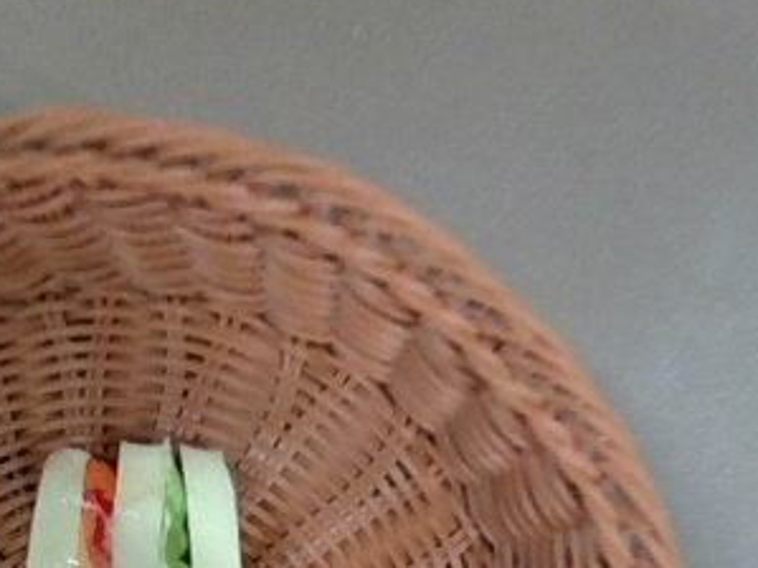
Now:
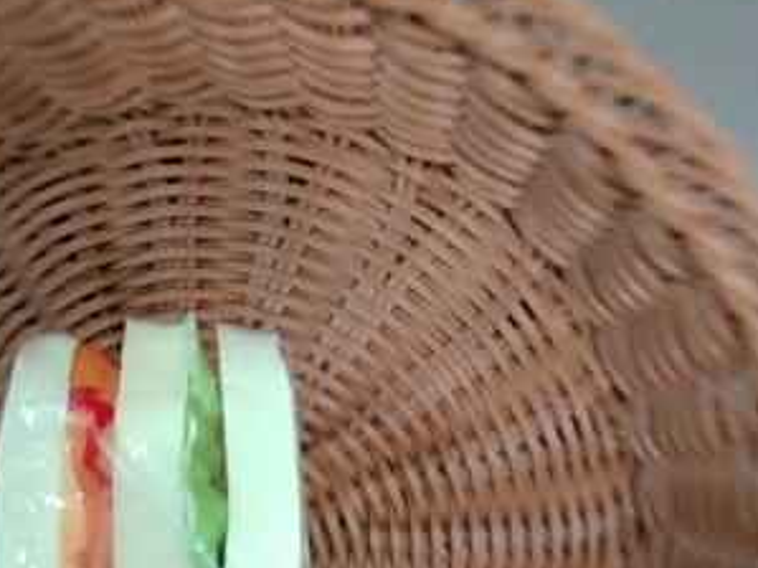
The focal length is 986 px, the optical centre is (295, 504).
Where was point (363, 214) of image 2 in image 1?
[254, 386]
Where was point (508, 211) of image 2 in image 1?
[383, 384]
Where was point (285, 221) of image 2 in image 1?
[184, 393]
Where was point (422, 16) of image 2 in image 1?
[297, 232]
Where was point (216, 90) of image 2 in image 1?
[122, 278]
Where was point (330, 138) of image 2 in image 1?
[224, 320]
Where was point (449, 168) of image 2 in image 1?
[330, 347]
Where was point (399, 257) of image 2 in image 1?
[287, 424]
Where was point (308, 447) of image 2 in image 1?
out of view
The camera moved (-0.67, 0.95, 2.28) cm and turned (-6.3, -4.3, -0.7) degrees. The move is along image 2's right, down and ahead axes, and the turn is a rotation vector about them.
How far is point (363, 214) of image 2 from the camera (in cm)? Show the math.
In image 1: (254, 386)
Lens distortion: small
Without the rotation = (254, 386) rotated by (6.3, 4.3, 0.7) degrees = (330, 274)
Disparity in y = 274 − 214 = 60 px
Pixels from centre = 274 − 504 = -230 px
Depth = (focal length × move down − pixels from centre × move ahead) ÷ disparity = (986 × 0.95 − (-230) × 2.28) ÷ 60 = (936.7 − (-524.4)) ÷ 60 = 1461.1 ÷ 60 = 24.4 cm
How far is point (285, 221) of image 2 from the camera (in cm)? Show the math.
In image 1: (184, 393)
Lens distortion: small
Without the rotation = (184, 393) rotated by (6.3, 4.3, 0.7) degrees = (259, 281)
Disparity in y = 281 − 221 = 60 px
Pixels from centre = 281 − 504 = -223 px
Depth = (focal length × move down − pixels from centre × move ahead) ÷ disparity = (986 × 0.95 − (-223) × 2.28) ÷ 60 = (936.7 − (-508.44)) ÷ 60 = 1445.14 ÷ 60 = 24.1 cm
